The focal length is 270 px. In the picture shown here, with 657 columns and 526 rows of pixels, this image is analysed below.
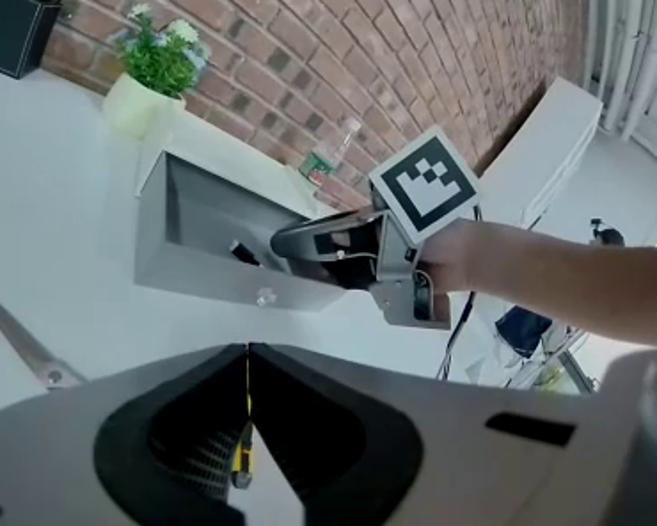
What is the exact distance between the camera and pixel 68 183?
0.161m

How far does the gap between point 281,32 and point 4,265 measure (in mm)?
561

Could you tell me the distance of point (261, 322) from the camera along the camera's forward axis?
0.875 ft

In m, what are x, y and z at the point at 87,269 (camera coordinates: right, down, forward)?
(-0.171, 0.013, 0.145)

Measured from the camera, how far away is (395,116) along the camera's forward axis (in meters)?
0.735

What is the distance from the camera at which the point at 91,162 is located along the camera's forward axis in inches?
7.78

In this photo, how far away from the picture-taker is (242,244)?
29.3 cm

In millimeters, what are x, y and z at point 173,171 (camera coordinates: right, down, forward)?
(-163, -96, 240)

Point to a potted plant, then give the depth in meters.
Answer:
[155,79], 0.258 meters

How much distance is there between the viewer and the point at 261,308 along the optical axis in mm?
280

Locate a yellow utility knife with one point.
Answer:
(238, 450)

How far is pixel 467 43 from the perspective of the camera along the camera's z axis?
0.662 m

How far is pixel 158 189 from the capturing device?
18.7 cm

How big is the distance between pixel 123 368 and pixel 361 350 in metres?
0.302

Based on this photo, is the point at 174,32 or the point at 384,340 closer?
the point at 174,32

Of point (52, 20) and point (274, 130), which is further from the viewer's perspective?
point (274, 130)

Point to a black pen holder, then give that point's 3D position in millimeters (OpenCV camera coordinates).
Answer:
(15, 27), at (-366, -283, 94)

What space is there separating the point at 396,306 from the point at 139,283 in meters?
0.212

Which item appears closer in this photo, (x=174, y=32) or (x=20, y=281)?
(x=20, y=281)

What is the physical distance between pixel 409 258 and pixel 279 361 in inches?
5.77

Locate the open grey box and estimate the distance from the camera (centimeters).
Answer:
[203, 272], 19.4 centimeters
